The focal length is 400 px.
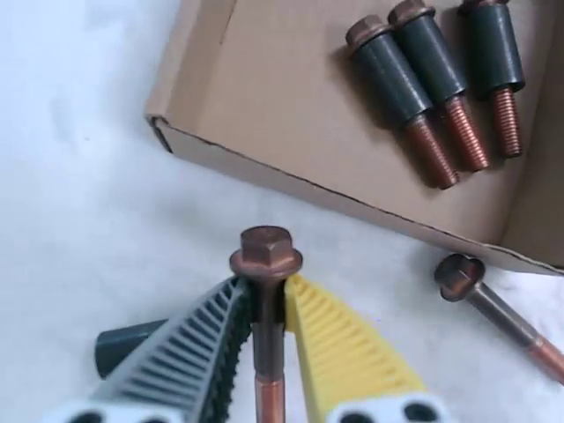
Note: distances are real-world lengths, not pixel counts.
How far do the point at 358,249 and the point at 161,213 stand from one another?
0.083 m

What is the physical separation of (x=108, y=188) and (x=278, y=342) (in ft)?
0.313

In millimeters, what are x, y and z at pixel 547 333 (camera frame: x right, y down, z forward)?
(112, 51, 168)

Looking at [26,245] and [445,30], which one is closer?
[26,245]

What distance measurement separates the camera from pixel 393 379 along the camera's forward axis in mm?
85

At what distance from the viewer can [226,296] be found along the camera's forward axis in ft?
0.372

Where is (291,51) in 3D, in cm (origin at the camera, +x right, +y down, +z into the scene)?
(0.4, -7.1, 17.6)

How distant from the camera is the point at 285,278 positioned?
117 mm

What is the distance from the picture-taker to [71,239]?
15.7 centimetres

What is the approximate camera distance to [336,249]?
0.545 feet

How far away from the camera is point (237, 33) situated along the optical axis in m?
0.174

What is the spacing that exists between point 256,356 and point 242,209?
65 millimetres

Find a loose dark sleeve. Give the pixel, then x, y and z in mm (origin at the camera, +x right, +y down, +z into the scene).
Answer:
(124, 347), at (-55, 47, 139)

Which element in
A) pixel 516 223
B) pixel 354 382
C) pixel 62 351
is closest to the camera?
pixel 354 382

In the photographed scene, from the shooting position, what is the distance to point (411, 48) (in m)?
0.164

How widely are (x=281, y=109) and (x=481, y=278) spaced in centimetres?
10.6

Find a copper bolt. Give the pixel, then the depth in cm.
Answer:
(265, 256), 11.1 cm

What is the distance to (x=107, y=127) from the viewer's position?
0.543 feet

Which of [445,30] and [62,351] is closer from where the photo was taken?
[62,351]

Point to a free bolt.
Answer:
[460, 275]
